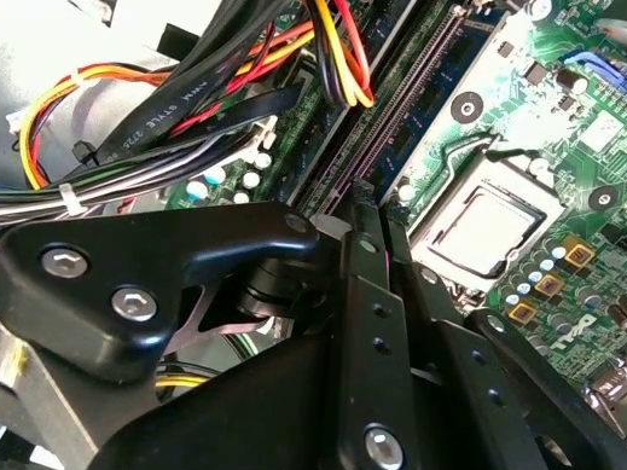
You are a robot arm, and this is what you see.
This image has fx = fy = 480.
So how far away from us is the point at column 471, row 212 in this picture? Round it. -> About 7 inches
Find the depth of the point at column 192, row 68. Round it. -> About 4 inches
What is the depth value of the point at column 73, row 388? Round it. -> About 3 inches
